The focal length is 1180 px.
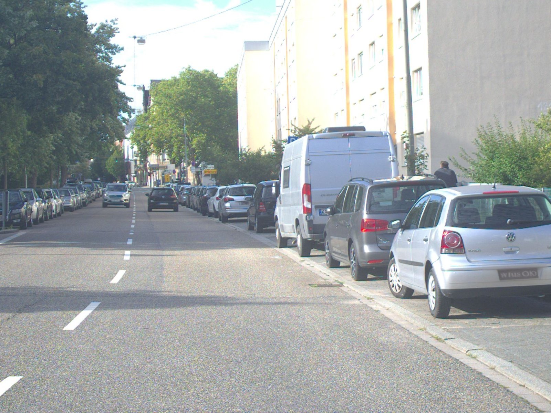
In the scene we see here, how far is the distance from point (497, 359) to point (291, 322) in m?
3.46

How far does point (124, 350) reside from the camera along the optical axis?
429 inches

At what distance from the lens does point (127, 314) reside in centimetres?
1384

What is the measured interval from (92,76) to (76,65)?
1.09m

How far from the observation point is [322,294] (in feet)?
54.6

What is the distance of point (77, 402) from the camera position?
8.34m

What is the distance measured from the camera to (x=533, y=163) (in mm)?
34844

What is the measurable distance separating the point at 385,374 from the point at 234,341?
2.42 metres

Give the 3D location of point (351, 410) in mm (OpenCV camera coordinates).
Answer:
(515, 1376, 8026)

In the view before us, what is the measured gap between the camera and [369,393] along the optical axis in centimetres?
875

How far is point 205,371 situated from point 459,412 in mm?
2507

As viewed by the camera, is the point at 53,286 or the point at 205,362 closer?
the point at 205,362

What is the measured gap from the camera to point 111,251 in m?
26.2

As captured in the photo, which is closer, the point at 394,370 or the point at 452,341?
the point at 394,370

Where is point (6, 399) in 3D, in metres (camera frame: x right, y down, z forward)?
(-1.89, 1.35, 8.27)

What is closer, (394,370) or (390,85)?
(394,370)

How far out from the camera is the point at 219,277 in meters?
19.5

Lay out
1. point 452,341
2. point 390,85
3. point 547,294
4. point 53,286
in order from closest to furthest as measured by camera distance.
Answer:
point 452,341 → point 547,294 → point 53,286 → point 390,85

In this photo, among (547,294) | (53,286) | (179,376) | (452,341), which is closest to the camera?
(179,376)

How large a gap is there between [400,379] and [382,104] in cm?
5733

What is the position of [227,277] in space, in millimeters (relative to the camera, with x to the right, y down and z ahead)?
(-791, 1160, 19503)

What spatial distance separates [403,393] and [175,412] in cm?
182

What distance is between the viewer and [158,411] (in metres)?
7.95
